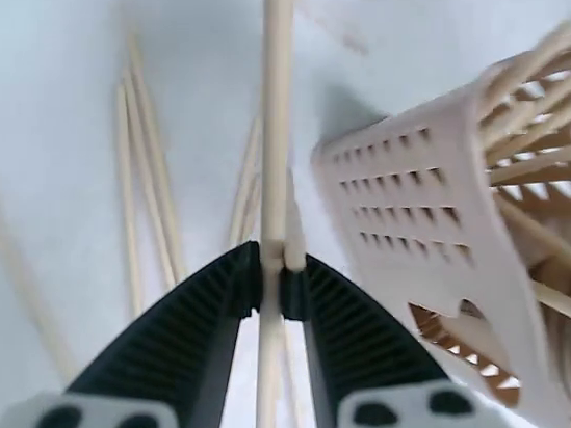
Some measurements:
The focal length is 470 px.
Q: nearer the camera? the basket wall at (x=418, y=221) or the spot at (x=386, y=228)
Reply in plain English.
A: Out of the basket wall at (x=418, y=221) and the spot at (x=386, y=228), closest to the camera is the basket wall at (x=418, y=221).
Q: Which of the spot at (x=22, y=136) and the spot at (x=391, y=29) is at the front, depth-wise? Reply in plain English.
A: For the spot at (x=22, y=136) versus the spot at (x=391, y=29), closer to the camera is the spot at (x=22, y=136).
Q: How far is the spot at (x=379, y=328) from the basket wall at (x=418, y=221)? Roughly is fine. Reply in plain English.
A: The estimated distance from the basket wall at (x=418, y=221) to the spot at (x=379, y=328) is 11 centimeters.
